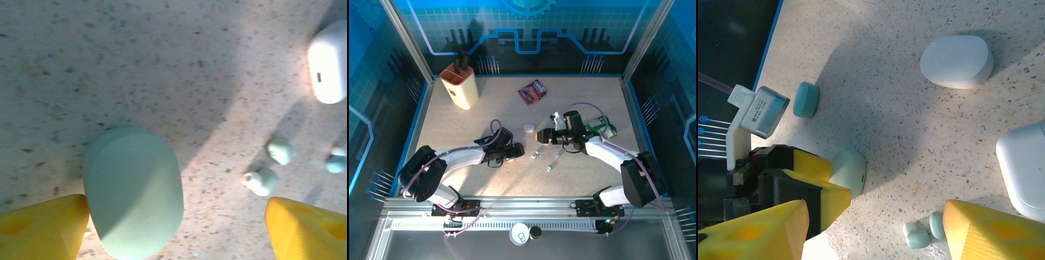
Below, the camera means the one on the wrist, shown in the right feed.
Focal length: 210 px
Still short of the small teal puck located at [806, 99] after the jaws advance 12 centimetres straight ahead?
Yes.
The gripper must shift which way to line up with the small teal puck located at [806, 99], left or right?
Left, that's it.
